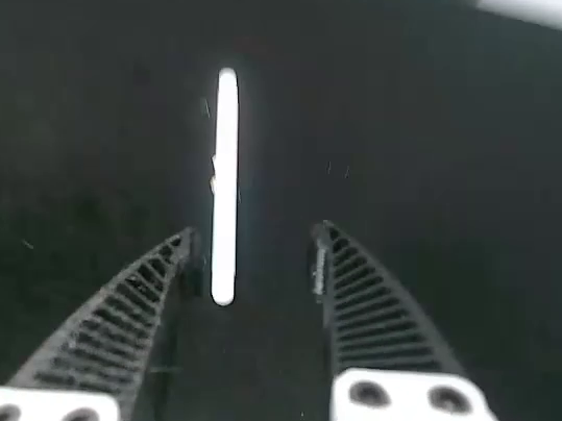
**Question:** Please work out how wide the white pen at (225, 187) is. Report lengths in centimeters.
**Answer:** 1.6 centimetres

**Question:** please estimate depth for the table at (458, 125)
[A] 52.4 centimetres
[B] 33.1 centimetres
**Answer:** B

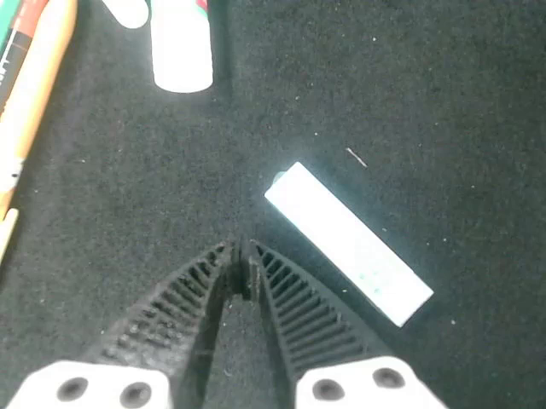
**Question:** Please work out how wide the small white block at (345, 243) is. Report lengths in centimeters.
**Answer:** 1.6 centimetres

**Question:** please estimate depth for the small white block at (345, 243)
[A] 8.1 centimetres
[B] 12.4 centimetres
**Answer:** B

